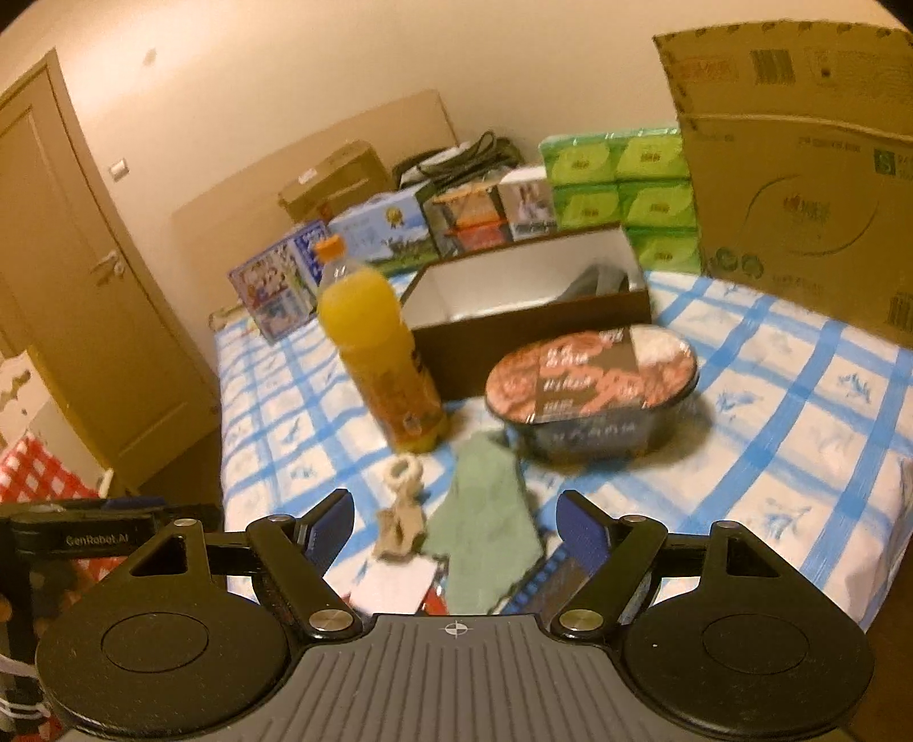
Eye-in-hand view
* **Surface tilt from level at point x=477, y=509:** 24°
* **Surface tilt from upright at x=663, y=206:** 7°
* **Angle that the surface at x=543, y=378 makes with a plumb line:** 88°
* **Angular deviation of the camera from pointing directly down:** 58°
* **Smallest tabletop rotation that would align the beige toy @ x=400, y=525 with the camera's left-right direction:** 85°
